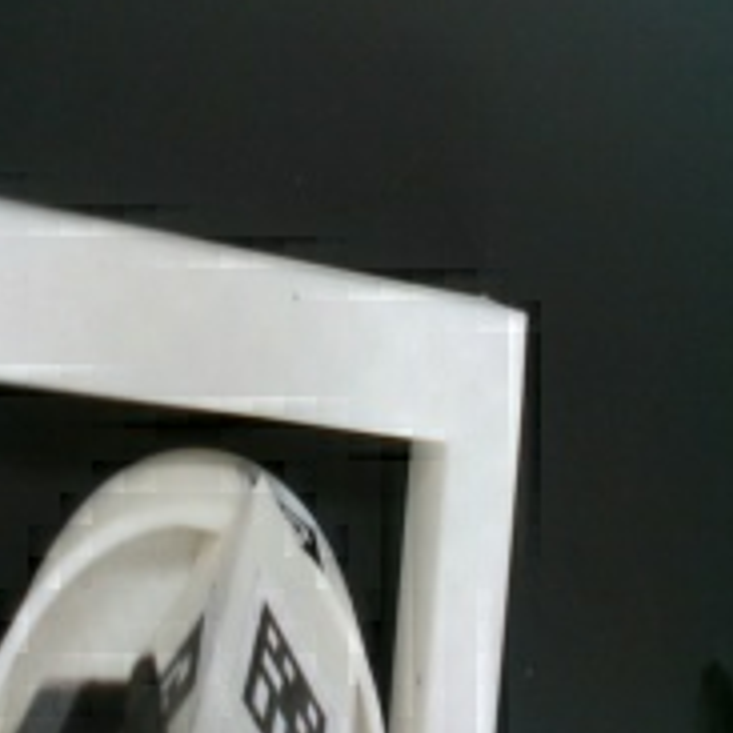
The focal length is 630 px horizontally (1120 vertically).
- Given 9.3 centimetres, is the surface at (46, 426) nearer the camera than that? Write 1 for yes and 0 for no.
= 0
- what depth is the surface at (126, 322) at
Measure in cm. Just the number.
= 14.0
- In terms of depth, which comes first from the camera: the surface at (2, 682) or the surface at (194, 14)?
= surface at (2, 682)
